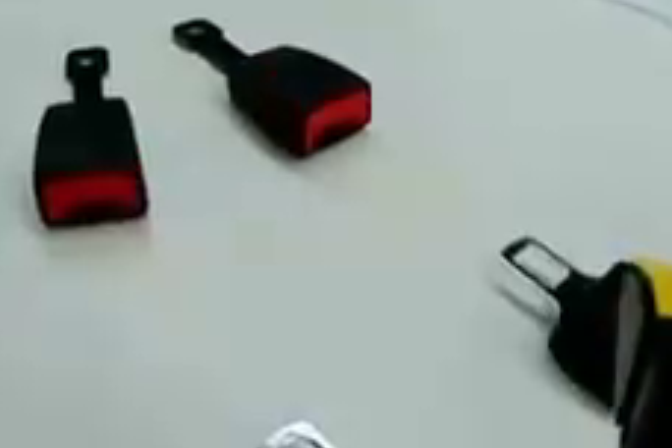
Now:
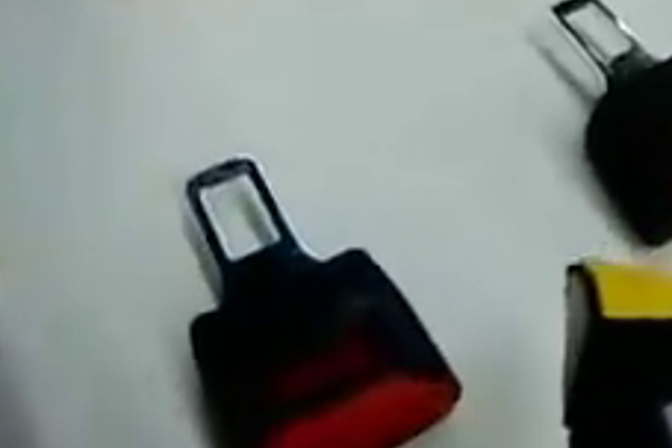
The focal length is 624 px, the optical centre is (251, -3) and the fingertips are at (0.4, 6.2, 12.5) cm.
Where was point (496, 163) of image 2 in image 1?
[489, 386]
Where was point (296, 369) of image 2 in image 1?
out of view
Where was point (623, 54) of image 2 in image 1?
[565, 280]
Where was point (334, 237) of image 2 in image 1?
out of view
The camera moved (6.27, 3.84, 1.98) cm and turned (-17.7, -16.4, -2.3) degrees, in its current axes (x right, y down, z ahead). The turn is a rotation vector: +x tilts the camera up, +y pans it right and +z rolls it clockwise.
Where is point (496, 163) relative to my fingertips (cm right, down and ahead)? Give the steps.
Match in image 1: (489, 386)
Lens distortion: too large to triangulate
Depth ≈ 16.6 cm
Right of the camera ≈ 7.1 cm
Down from the camera ≈ 4.8 cm
Offset = (right, down, depth) - fingertips = (7.1, 4.8, 16.6) - (0.4, 6.2, 12.5) = (6.7, -1.4, 4.1) cm
Between the fingers? no
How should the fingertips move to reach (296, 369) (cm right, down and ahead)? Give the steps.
Match in image 1: out of view, so can't triangulate
Depth ≈ 10.7 cm
Right of the camera ≈ 0.9 cm
Down from the camera ≈ 7.3 cm
Offset = (right, down, depth) - fingertips = (0.9, 7.3, 10.7) - (0.4, 6.2, 12.5) = (0.5, 1.1, -1.8) cm
Between the fingers? maybe
